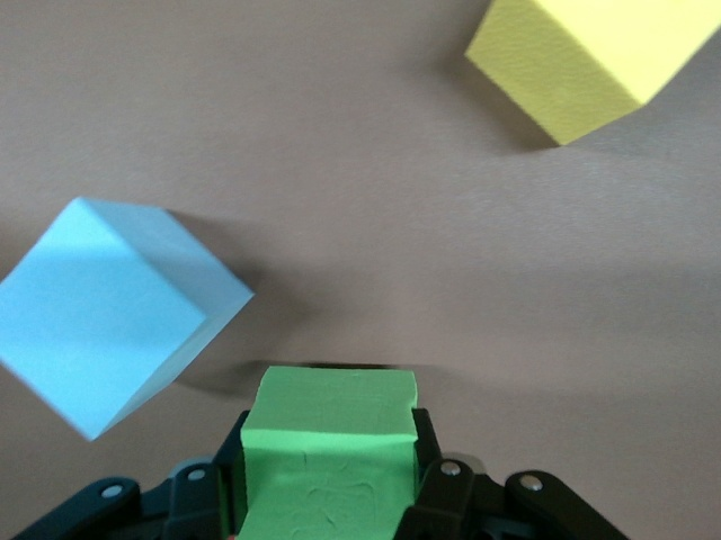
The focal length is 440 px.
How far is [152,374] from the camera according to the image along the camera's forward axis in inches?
5.73

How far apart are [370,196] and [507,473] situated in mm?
148

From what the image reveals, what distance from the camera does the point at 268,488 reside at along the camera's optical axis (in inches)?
5.15

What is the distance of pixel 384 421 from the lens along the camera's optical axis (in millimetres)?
137

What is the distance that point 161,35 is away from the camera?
196mm

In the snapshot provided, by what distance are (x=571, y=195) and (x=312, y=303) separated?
12.9cm

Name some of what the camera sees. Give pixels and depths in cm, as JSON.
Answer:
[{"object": "green block", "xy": [329, 457], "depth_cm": 13.0}]

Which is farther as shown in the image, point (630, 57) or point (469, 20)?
point (469, 20)

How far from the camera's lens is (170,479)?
4.64 inches

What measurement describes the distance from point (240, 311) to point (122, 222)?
0.068m

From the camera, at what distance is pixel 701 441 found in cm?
20.6

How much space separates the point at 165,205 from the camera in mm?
202

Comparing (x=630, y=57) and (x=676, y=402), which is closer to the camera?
(x=630, y=57)

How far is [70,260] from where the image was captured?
5.58 inches

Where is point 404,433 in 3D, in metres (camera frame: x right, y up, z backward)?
(0.013, -0.049, -0.130)

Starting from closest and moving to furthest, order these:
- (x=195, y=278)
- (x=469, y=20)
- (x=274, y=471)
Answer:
1. (x=274, y=471)
2. (x=195, y=278)
3. (x=469, y=20)

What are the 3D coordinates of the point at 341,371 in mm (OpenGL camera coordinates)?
(-9, -41, -177)

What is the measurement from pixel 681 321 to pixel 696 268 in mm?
25
